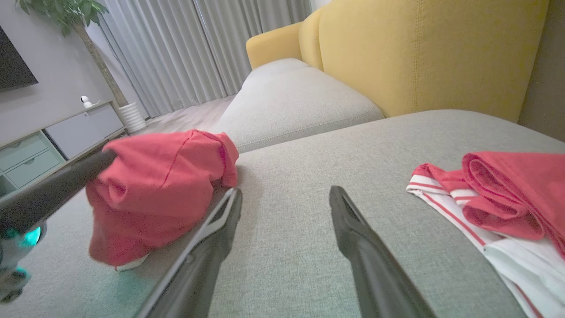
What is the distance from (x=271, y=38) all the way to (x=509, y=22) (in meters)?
2.453

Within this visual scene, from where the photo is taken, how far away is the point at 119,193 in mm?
166

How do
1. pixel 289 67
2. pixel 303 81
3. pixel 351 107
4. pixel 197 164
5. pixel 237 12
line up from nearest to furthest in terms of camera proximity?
1. pixel 197 164
2. pixel 351 107
3. pixel 303 81
4. pixel 289 67
5. pixel 237 12

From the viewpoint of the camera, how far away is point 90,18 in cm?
234.3

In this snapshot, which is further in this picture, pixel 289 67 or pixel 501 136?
pixel 289 67

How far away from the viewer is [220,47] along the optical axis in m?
3.206

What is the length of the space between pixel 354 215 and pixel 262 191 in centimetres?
20.6

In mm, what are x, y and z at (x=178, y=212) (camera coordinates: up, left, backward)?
(-34, 99, -205)

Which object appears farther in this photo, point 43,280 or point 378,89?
point 378,89

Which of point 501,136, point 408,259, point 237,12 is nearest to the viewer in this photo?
point 408,259

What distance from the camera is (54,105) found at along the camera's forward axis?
212.3 centimetres

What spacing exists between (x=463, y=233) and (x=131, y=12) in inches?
165.91

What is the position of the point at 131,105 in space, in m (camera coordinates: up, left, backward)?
(0.966, 2.041, -2.892)

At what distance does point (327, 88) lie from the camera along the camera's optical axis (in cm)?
76.2

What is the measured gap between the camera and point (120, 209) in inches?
6.56

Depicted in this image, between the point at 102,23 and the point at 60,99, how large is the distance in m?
1.546

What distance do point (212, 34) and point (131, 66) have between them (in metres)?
1.347

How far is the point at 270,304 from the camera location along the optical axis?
16.8 cm

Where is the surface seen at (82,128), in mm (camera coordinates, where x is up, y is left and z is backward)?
(482, 1986, -2091)

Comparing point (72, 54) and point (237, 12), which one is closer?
point (72, 54)

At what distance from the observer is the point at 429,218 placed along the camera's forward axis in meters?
0.195

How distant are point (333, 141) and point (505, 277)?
0.913 feet

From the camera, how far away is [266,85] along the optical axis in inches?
42.47
